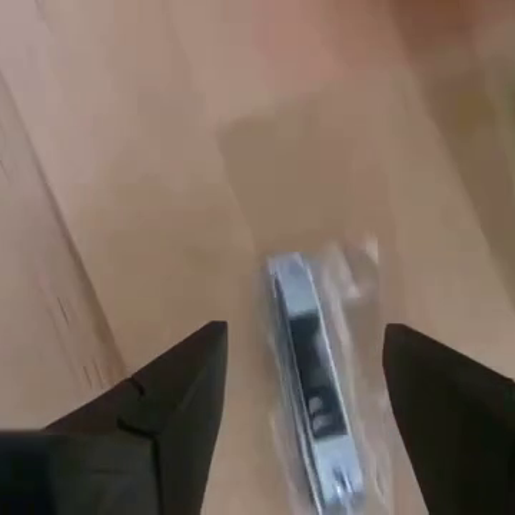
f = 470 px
Operator: Is the gripper's aim off the silver nail clipper at (x=329, y=457) by no more than 30 mm?
Robot: No.
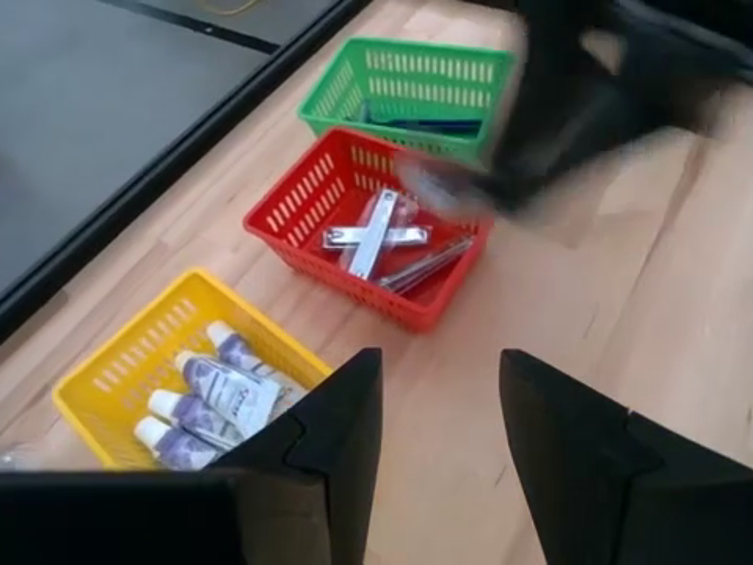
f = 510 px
Operator: Is the gripper's aim off the red basket at (x=319, y=196) by no more than 40 mm?
Robot: No.
